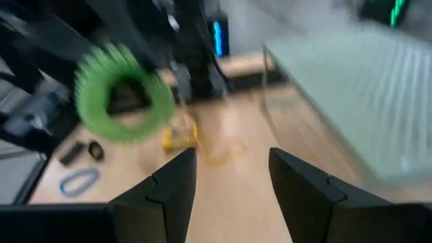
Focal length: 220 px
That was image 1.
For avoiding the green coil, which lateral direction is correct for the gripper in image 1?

Right

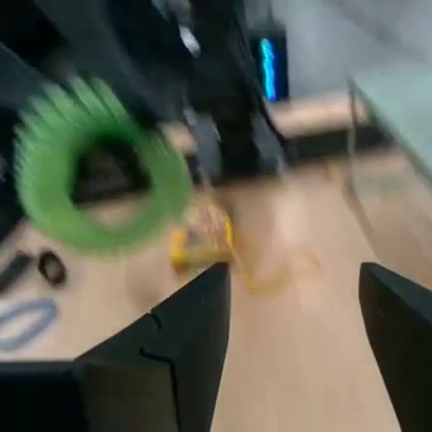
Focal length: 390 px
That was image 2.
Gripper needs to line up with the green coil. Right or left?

Left

